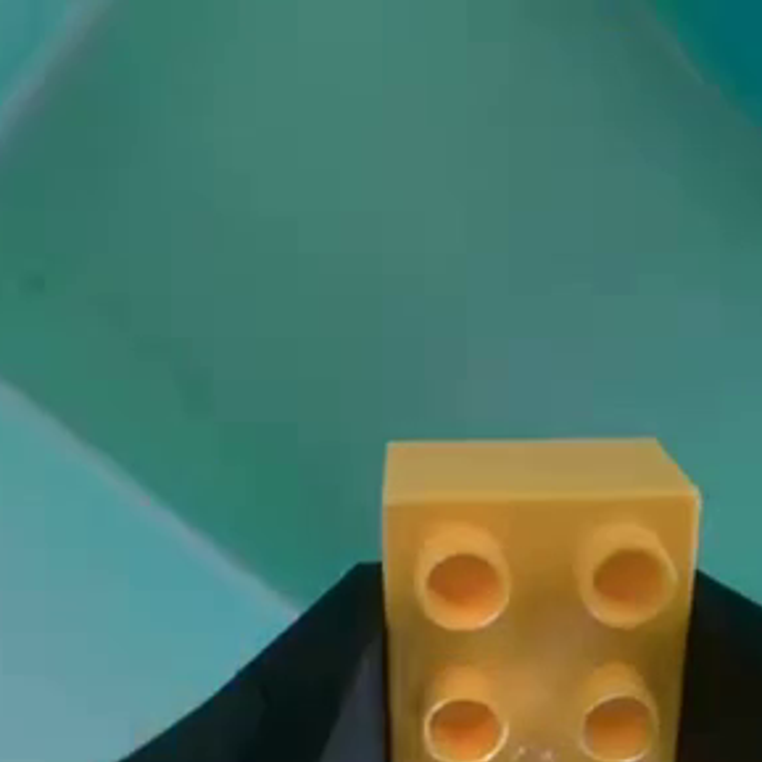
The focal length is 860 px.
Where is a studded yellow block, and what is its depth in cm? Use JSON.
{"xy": [539, 528], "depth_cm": 8.4}
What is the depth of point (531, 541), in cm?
8.5
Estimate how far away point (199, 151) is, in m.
0.133
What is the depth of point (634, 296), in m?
0.144
